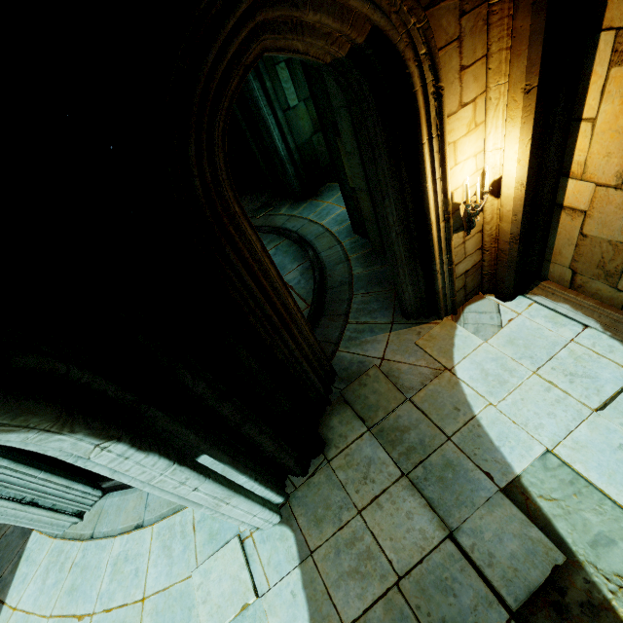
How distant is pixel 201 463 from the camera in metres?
3.31

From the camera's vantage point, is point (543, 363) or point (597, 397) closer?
point (597, 397)

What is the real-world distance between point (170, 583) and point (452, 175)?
6806 millimetres

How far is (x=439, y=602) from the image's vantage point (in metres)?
3.35

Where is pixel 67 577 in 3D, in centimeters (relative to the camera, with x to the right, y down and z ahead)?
(-393, 429, 502)

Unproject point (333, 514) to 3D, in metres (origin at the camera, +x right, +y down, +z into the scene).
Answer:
(0.30, 2.78, 4.27)

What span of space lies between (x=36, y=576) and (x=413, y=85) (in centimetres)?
903

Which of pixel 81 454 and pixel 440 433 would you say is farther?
pixel 440 433

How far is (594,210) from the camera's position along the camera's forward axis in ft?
13.1

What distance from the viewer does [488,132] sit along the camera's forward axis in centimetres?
384

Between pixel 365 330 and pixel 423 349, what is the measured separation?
121 cm

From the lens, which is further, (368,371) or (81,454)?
(368,371)

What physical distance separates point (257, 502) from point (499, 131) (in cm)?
551

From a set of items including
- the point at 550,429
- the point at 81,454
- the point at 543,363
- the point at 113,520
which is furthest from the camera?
the point at 113,520

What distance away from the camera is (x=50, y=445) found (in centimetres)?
212

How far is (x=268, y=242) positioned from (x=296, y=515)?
7.75 metres

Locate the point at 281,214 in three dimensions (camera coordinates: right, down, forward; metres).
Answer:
(-1.05, -3.41, 10.98)

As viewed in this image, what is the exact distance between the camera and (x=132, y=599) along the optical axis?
446 cm

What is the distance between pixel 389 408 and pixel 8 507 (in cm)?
608

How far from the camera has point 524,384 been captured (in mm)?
4508

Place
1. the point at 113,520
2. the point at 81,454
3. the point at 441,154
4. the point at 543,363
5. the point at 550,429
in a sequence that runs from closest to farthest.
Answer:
the point at 81,454 → the point at 441,154 → the point at 550,429 → the point at 543,363 → the point at 113,520

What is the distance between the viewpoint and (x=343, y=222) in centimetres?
920

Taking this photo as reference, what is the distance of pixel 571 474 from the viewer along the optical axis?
3707mm
